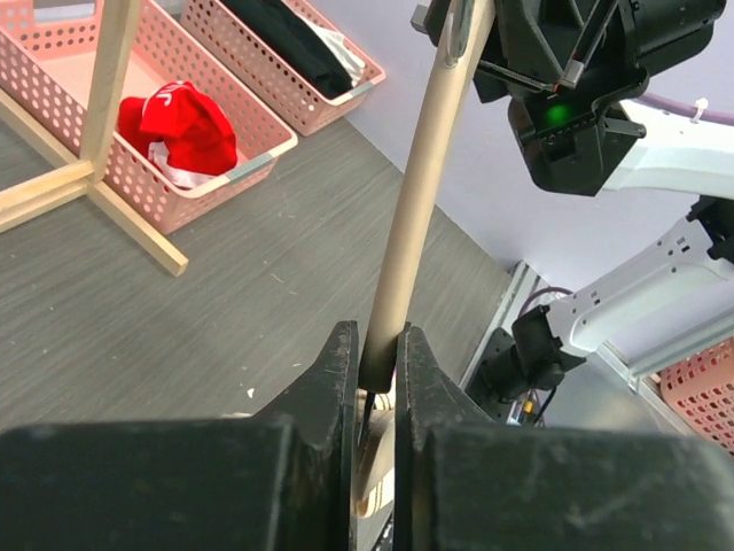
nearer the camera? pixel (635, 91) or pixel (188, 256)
Pixel (635, 91) is nearer the lens.

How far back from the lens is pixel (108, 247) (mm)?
It's roughly 515mm from the lens.

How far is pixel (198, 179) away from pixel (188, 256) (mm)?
Straight line: 93mm.

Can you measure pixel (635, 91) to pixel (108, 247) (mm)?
~490mm

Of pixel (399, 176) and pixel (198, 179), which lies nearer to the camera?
That's pixel (198, 179).

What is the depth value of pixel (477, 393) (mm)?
668mm, roughly.

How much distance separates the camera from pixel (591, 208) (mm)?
826mm.

